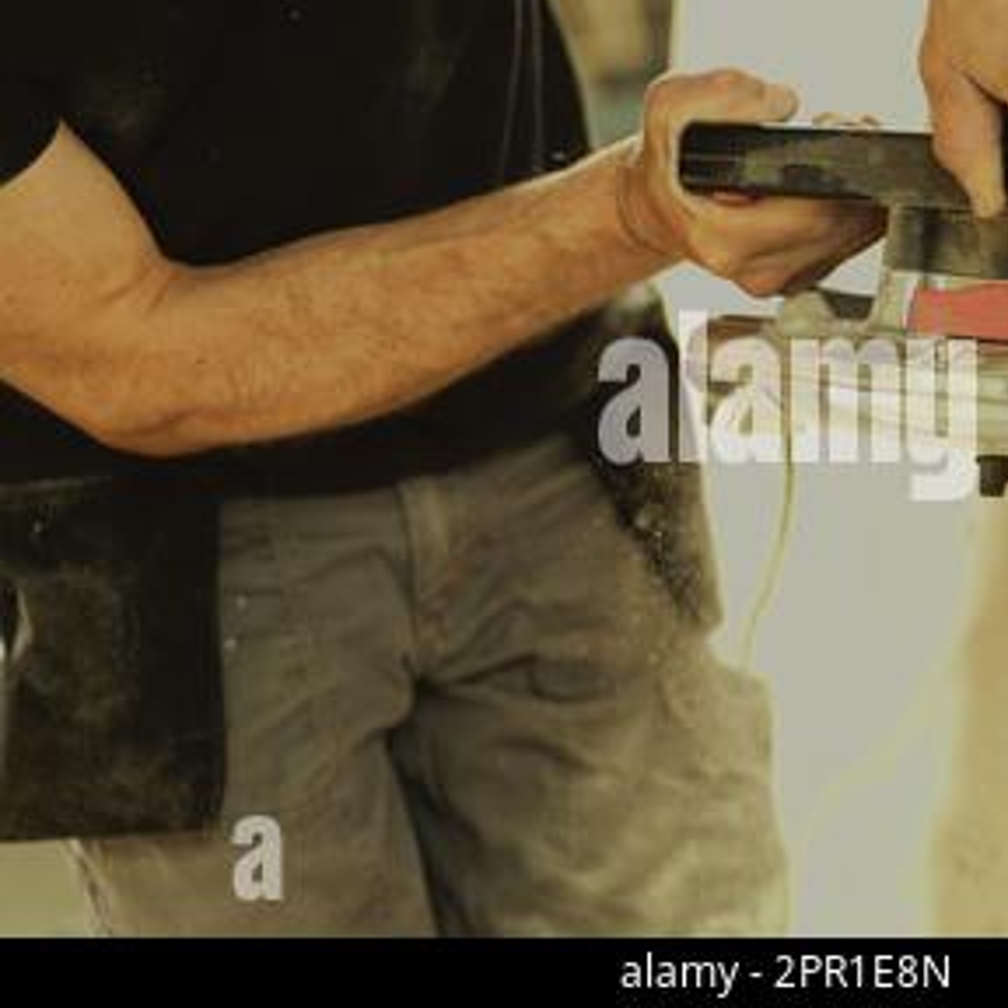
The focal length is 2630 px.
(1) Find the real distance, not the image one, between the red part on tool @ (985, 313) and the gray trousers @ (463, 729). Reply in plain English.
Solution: The actual distance between the red part on tool @ (985, 313) and the gray trousers @ (463, 729) is close to 0.40 metres.
